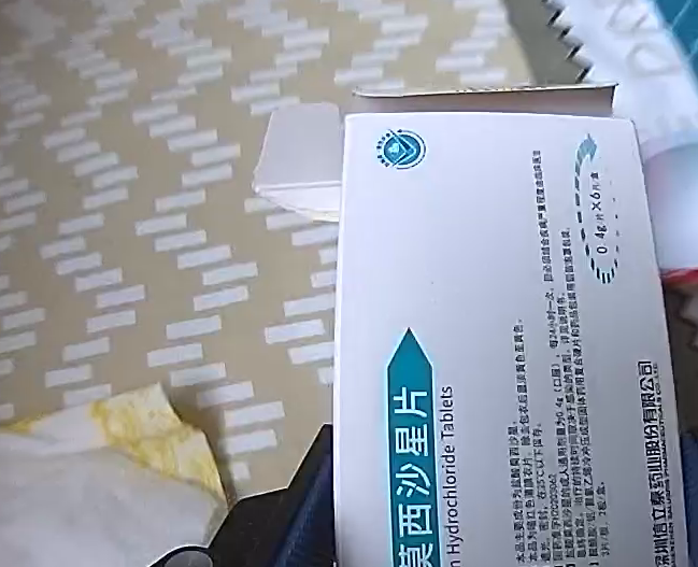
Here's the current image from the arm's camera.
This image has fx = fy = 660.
Prompt: Does pixel x=280, y=2 appear closer to the camera than pixel x=577, y=401 in this picture? (Y/N)
Response: N

Prompt: distance camera pixel x=422, y=404
Give it in m.
Response: 0.104 m

Prompt: Checking: how far is pixel x=223, y=144 from my camera right now (m)?
Response: 0.210 m

Prompt: what depth is pixel x=574, y=561 at
Give it in m.
Response: 0.092 m

Prompt: How far is pixel x=481, y=28 from where the picture was taken (m)?
Response: 0.223 m

Prompt: Pixel x=578, y=259 is how far from the camera (m)?
Response: 0.109 m

Prompt: How far is it from pixel x=481, y=28 over to pixel x=574, y=561 (m)?
Response: 0.189 m

